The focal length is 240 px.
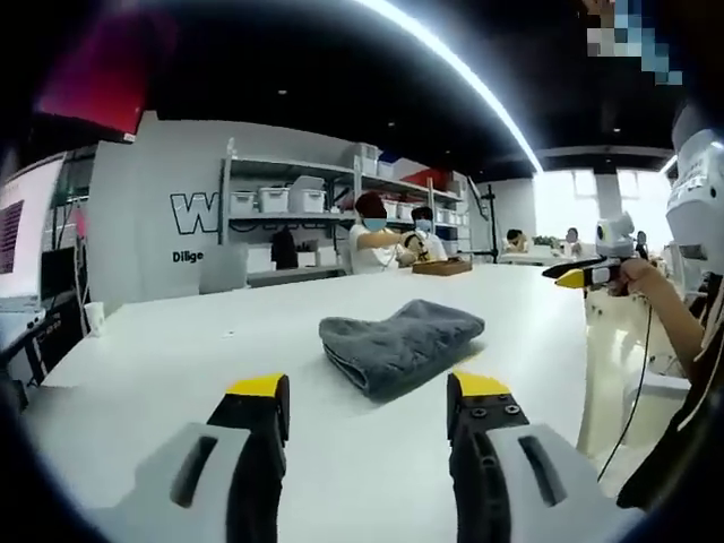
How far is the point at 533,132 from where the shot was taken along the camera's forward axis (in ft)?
10.335

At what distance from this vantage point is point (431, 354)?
12.00 inches

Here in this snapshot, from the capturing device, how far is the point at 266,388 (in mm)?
87

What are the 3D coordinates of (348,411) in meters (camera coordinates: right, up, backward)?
(-0.020, -0.160, -0.240)

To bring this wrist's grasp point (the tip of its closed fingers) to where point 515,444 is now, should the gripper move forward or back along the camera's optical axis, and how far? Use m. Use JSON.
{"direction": "back", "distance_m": 0.076}

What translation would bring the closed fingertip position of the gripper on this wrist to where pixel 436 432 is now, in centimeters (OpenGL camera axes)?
(7.2, -11.2, -6.9)

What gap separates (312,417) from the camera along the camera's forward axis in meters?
0.225

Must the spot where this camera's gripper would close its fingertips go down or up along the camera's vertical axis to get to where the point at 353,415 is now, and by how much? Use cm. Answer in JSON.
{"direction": "down", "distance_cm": 11.0}

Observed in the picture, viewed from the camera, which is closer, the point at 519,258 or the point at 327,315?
the point at 327,315

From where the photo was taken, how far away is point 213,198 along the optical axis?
2.251 m

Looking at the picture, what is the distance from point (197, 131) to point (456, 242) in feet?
16.050

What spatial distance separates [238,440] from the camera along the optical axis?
0.172ft

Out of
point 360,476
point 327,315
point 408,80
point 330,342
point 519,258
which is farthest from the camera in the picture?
point 519,258

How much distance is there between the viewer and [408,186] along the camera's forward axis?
3.418 metres

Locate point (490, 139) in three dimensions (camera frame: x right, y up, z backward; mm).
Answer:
(2344, 2486, -3616)

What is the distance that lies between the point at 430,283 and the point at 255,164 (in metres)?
2.102

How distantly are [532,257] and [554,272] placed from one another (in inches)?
112.07

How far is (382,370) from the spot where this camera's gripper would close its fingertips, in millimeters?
153

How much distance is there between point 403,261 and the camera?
182.8cm

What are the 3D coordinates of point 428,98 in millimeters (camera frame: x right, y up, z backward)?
(830, 2323, -2560)

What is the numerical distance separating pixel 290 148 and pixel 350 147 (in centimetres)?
83.1

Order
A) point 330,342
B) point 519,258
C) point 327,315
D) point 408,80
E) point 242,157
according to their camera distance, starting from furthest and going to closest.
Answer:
point 519,258 > point 408,80 > point 242,157 > point 327,315 > point 330,342

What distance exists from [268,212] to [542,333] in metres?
2.295

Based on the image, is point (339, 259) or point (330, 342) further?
point (339, 259)

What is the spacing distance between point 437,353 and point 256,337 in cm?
36.4

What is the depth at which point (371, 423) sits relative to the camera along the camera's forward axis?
217 millimetres

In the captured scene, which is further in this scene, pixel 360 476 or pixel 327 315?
pixel 327 315
